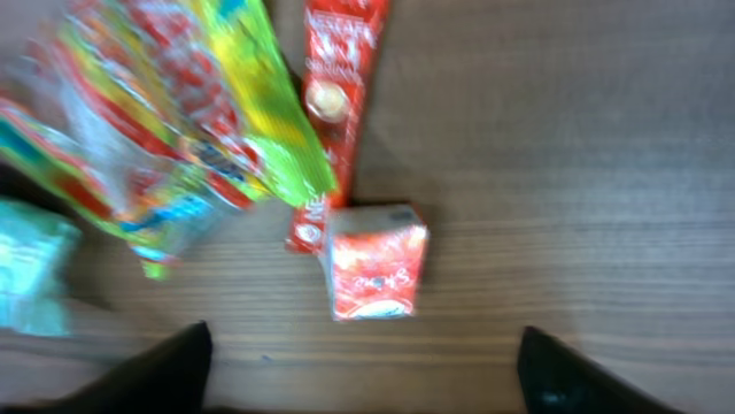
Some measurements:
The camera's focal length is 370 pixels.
Operator: How far is the spot at [254, 98] from where the picture was taken?
Robot: about 173 mm
Operator: What's the camera's distance to the spot at [448, 277]?
Robot: about 249 mm
Operator: Is it more than 300 mm from the camera to the spot at [405, 21]? True or false?
Robot: false
Operator: distance from camera to the spot at [318, 391]?
Robot: about 341 mm
Operator: Identify whichever of the spot at [660, 228] and the spot at [374, 338] lies farther from the camera.
Robot: the spot at [374, 338]
